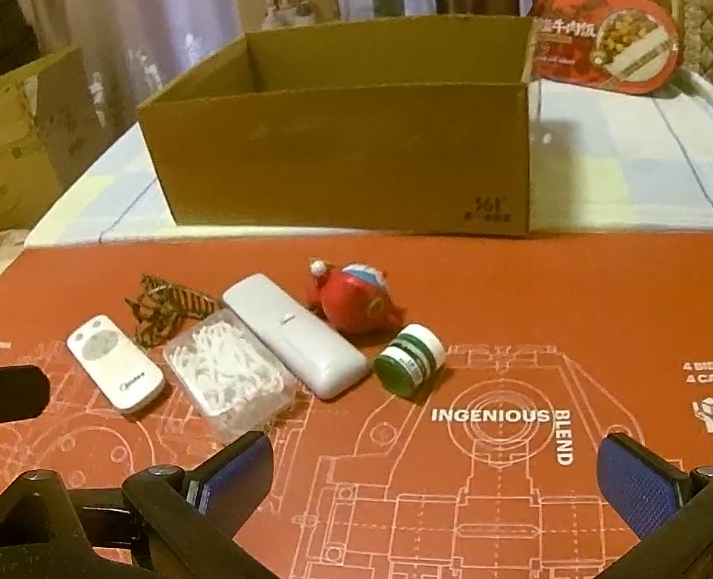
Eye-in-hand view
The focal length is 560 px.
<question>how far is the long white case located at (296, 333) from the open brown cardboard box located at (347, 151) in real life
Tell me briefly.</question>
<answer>My estimate is 14.9 cm.</answer>
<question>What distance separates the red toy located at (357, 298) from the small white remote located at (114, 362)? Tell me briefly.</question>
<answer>approx 18.1 cm</answer>
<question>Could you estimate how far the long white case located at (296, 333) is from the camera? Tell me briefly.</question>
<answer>It's roughly 36.4 cm from the lens.</answer>
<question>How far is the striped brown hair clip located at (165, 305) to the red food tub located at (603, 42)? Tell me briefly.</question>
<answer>About 58.0 cm apart.</answer>
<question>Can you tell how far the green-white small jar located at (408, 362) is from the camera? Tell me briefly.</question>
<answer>Around 31.5 cm.</answer>
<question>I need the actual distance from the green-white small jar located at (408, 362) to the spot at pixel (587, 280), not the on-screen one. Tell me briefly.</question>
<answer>I get 15.7 cm.</answer>
